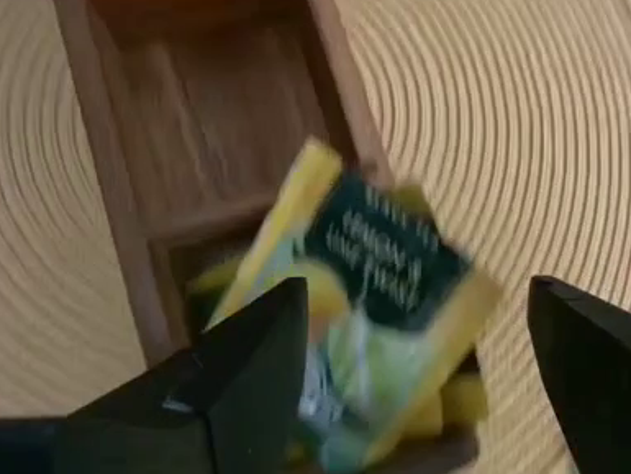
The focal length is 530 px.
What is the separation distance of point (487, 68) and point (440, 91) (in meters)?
0.024

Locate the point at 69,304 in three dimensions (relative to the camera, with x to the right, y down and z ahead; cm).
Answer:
(-8.4, 2.3, 19.5)

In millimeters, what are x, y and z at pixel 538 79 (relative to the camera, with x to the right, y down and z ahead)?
(96, -68, 217)

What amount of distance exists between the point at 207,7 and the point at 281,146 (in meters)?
0.054

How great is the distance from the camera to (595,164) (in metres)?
0.213

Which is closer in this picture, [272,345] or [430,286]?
[272,345]

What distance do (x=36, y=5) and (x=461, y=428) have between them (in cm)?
21.1

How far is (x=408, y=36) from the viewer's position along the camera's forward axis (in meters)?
0.217

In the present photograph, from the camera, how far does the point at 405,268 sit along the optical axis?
0.437ft

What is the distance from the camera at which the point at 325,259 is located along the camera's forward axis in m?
0.140

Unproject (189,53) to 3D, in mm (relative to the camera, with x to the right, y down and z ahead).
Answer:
(-46, -68, 201)

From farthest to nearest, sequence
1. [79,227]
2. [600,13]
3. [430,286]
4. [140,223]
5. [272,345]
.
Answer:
[600,13] > [79,227] > [140,223] > [430,286] > [272,345]

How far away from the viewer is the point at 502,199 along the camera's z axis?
0.209 meters

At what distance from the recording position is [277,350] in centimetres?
8.3

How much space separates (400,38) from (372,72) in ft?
0.066

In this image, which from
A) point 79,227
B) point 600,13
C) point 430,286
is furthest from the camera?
point 600,13

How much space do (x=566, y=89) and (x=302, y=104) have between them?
11.5cm

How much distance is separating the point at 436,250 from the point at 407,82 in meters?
0.106

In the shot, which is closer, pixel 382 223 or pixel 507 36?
pixel 382 223

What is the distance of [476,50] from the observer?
8.59 inches

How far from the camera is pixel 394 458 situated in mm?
135

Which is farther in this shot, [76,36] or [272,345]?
[76,36]

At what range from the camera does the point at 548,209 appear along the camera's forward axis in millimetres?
209
